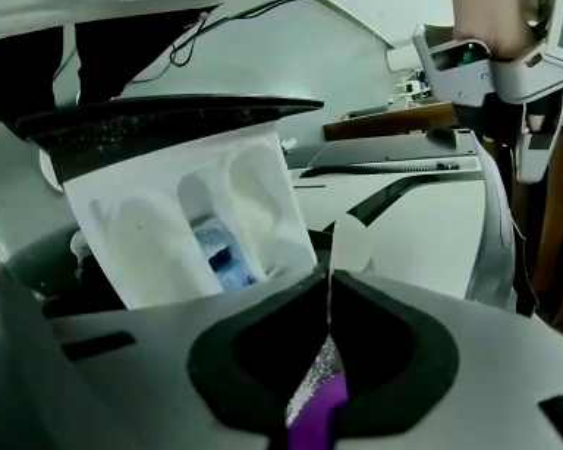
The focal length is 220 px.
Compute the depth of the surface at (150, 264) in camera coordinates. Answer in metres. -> The depth is 0.166 m.
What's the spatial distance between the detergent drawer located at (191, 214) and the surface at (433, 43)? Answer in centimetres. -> roughly 22.8 cm
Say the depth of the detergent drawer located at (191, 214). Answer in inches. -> 6.9 in or so.
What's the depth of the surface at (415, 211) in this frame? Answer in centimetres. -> That's 43.5 cm.
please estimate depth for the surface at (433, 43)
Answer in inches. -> Close to 3.9 in.
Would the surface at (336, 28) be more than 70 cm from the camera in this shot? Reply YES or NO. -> YES
